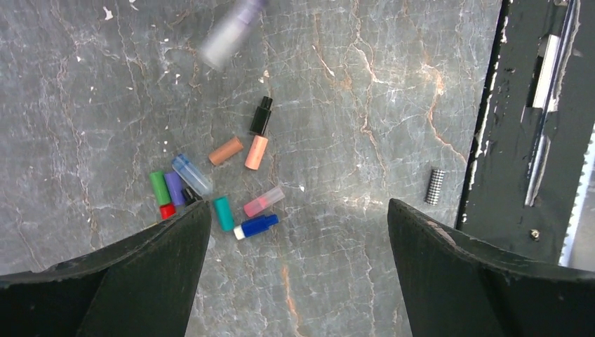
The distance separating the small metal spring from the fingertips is 0.19 meters.
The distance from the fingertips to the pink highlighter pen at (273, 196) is 0.13 meters.
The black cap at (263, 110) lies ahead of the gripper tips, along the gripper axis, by 0.13 meters.
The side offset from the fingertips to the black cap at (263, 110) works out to 0.03 meters to the left.
